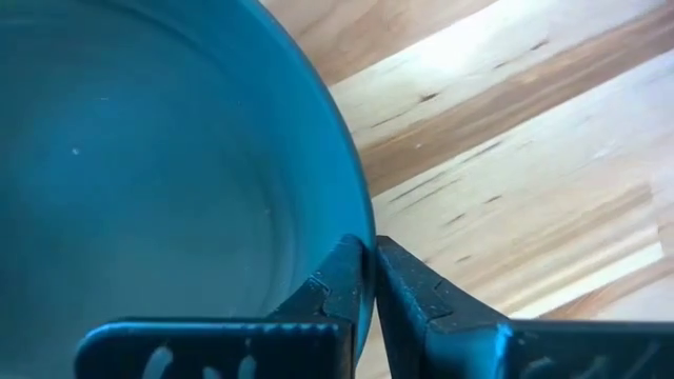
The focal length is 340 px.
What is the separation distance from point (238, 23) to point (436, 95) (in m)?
0.071

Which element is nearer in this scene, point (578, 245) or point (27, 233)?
point (27, 233)

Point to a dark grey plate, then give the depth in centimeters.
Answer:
[158, 180], 12.4 centimeters

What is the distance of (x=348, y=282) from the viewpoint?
7.2 centimetres

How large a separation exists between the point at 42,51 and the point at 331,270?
118 mm

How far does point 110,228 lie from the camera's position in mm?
126

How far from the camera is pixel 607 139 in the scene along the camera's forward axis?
0.440ft

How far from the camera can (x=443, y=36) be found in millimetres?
118

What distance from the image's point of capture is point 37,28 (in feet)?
0.351

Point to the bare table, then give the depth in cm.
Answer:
[527, 137], 13.1 cm

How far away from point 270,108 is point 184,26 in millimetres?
37

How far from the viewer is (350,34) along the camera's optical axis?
0.115 metres

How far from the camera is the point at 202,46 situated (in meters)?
0.111

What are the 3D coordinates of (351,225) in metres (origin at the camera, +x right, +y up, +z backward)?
(0.004, -0.011, -0.111)

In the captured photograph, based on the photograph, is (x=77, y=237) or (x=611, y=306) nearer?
(x=77, y=237)

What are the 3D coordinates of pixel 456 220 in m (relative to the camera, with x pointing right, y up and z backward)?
(0.047, -0.011, -0.138)

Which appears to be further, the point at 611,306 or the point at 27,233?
the point at 611,306

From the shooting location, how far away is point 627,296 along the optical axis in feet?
0.516

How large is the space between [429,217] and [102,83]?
0.127 meters
